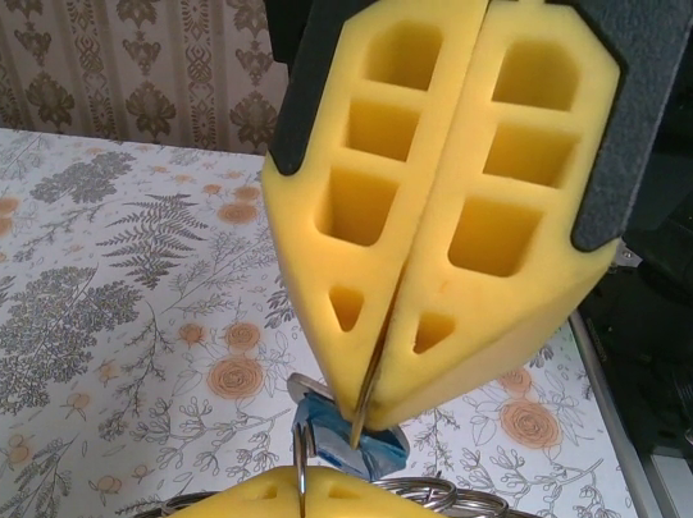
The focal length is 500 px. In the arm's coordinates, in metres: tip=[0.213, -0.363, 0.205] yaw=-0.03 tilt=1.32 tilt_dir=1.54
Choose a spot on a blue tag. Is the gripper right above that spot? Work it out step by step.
Blue tag: at (383, 450)
Going straight down, the gripper lands at: (302, 490)
Error right in the picture ≈ 0.017 m
Error up in the picture ≈ 0.010 m
Picture right, in the arm's axes = (cos(yaw), sin(yaw)) = (cos(-0.03), sin(-0.03)) = (1.000, -0.030)
Picture up, in the arm's axes = (-sin(yaw), cos(yaw)) = (0.030, 1.000)
Move = error right · picture right + error up · picture up = 0.017 · (1.000, -0.030) + 0.010 · (0.030, 1.000) = (0.017, 0.009) m
New position = tip + move = (0.213, -0.363) + (0.017, 0.009) = (0.230, -0.354) m
Distance to move = √(0.017² + 0.009²) = 0.019 m
Lined up (within 0.02 m)? 0.019 < 0.02, so yes
